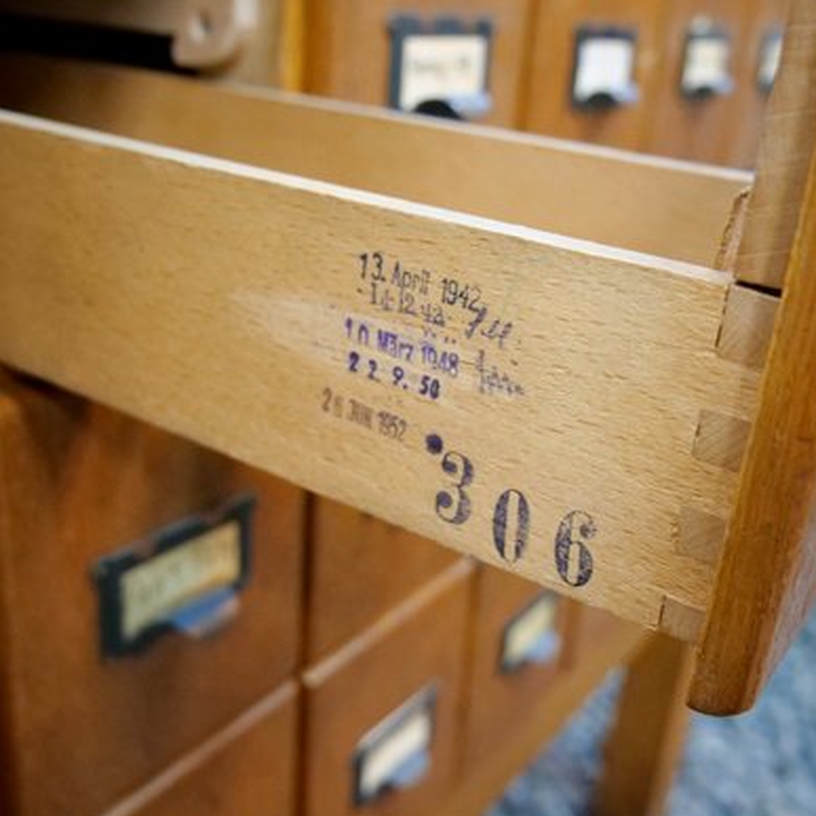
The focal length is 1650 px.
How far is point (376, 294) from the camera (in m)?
0.424
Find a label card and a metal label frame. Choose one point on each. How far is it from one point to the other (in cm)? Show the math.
Label card: pixel (176, 580), depth ≈ 60.2 cm
Metal label frame: pixel (148, 553), depth ≈ 58.9 cm
Difference across the image ≈ 1.4 cm
Depth difference = 60.2 - 58.9 = 1.3 cm
Total distance = √(difference across the image² + depth difference²) = √(1.4² + 1.3²) = 1.9 cm
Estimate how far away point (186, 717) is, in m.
0.632
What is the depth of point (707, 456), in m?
0.394
